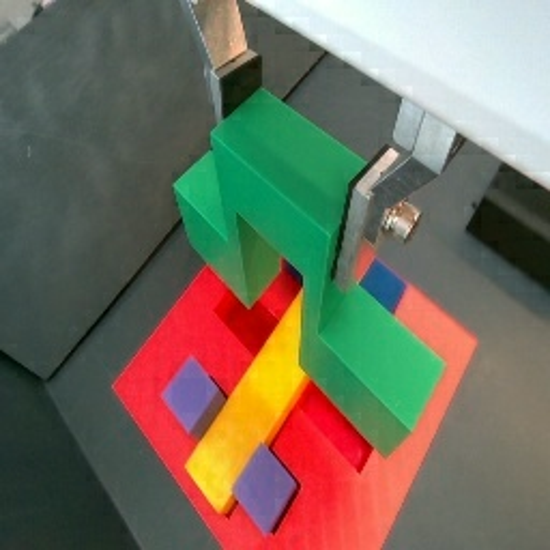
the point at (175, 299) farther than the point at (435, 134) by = 296 mm
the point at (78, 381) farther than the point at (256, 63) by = 208 mm
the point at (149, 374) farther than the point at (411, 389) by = 141 mm
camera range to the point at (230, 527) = 253 mm
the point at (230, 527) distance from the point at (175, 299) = 198 mm
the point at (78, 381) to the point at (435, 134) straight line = 387 mm
